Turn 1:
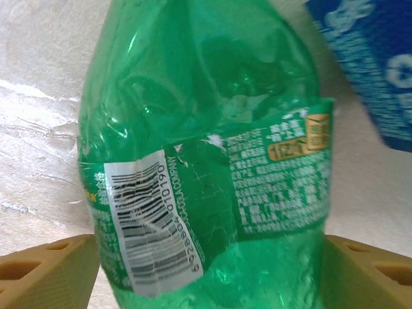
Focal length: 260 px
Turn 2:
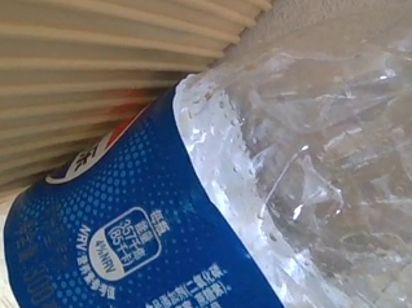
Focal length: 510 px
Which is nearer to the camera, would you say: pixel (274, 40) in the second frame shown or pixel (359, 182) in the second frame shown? Pixel (359, 182) in the second frame shown.
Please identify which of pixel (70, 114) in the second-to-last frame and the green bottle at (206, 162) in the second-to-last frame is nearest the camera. The green bottle at (206, 162) in the second-to-last frame.
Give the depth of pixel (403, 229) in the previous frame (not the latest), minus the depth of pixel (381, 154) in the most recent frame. 2.6 centimetres.
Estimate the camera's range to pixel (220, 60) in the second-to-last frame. 6.9 centimetres.
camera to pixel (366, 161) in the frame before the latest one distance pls 9.8 centimetres.
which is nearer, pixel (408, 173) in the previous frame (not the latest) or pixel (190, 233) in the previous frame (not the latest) Pixel (190, 233) in the previous frame (not the latest).
